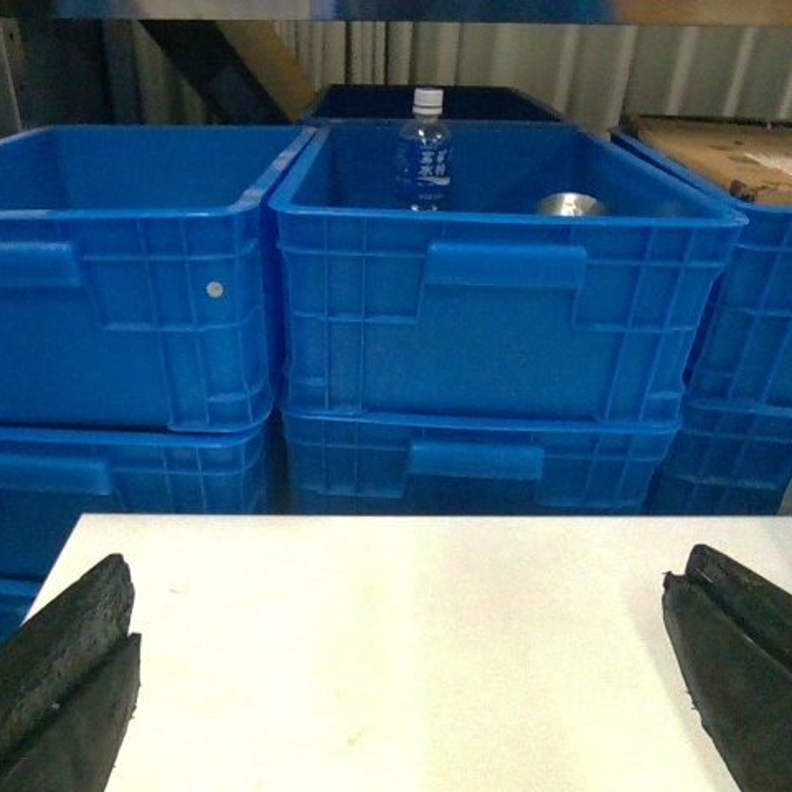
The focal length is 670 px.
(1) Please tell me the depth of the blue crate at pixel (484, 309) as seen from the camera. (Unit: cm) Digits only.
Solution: 46.5
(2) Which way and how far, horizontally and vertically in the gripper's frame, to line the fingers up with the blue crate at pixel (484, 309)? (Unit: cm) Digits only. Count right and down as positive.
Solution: [+8.7, +10.5]
